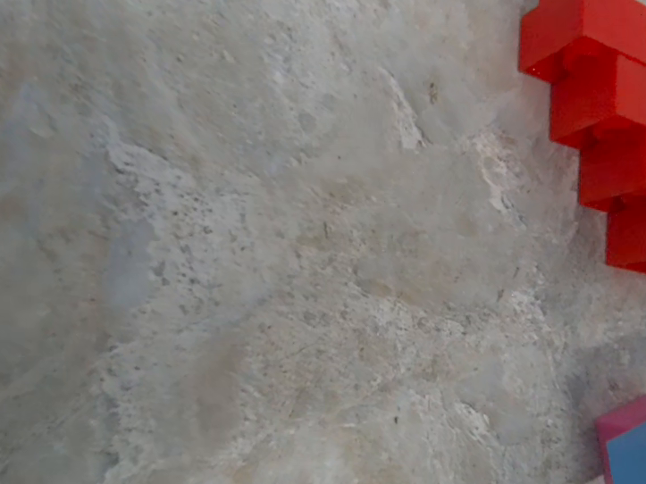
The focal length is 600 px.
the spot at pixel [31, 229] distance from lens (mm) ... 142
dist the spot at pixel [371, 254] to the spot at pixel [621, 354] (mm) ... 105
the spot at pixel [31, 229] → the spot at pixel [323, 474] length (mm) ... 87
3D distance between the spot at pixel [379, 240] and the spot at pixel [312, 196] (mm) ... 22
